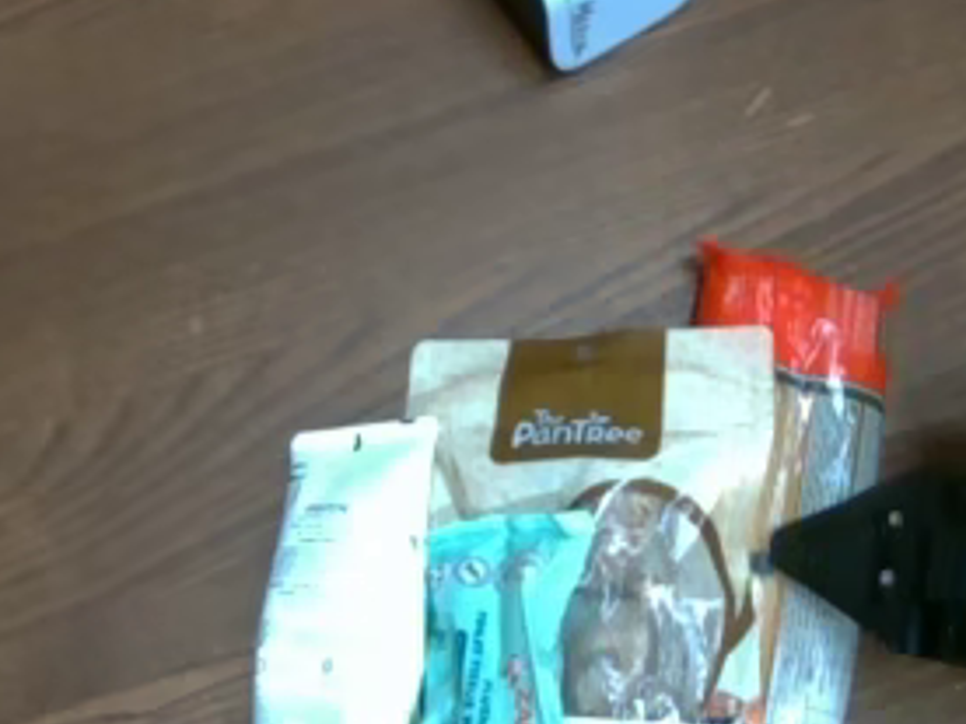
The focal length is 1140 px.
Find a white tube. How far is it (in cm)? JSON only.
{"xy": [341, 620], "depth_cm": 44.9}
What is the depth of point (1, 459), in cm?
50.4
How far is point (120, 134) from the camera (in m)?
0.55
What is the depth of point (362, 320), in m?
0.52
